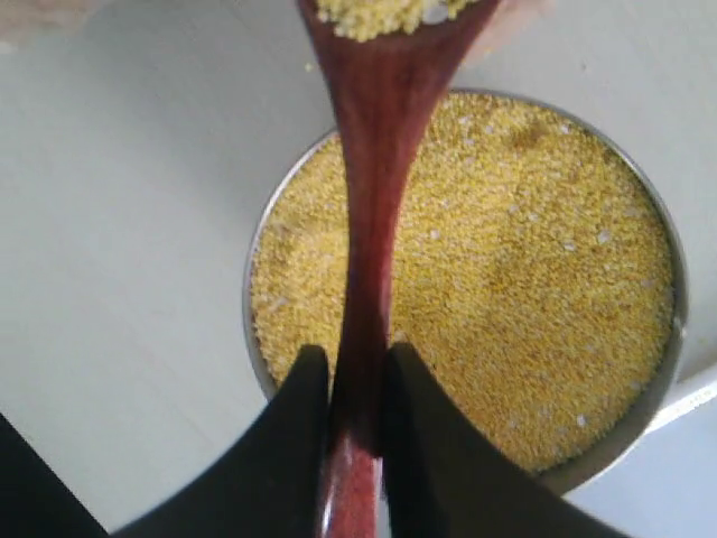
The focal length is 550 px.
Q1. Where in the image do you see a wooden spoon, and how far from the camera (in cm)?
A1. (x=374, y=169), 9.9 cm

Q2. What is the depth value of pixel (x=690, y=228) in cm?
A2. 24.3 cm

